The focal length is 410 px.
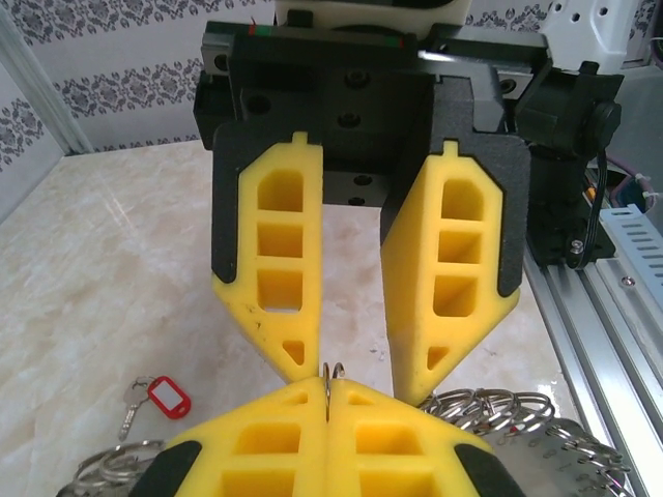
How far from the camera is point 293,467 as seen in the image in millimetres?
59

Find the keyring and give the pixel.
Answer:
(498, 409)

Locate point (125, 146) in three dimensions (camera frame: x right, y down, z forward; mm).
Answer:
(-399, -212, 814)

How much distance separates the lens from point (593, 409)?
0.949 feet

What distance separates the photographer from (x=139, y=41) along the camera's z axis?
67.2 centimetres

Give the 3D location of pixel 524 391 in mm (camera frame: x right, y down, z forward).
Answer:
(150, 105, 303)

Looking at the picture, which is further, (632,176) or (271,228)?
(632,176)

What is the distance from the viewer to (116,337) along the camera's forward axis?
1.356 ft

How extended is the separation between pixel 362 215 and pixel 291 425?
0.421 meters

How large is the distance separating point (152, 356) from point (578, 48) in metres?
0.459

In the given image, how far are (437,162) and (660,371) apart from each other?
316 mm

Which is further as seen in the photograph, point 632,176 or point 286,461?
point 632,176

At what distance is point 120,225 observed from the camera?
0.557 m

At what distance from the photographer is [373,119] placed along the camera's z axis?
119 millimetres

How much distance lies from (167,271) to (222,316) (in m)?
0.109

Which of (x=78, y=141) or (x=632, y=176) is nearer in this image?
(x=632, y=176)

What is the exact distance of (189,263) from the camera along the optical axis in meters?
0.476

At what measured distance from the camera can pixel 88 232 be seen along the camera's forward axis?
0.558 metres
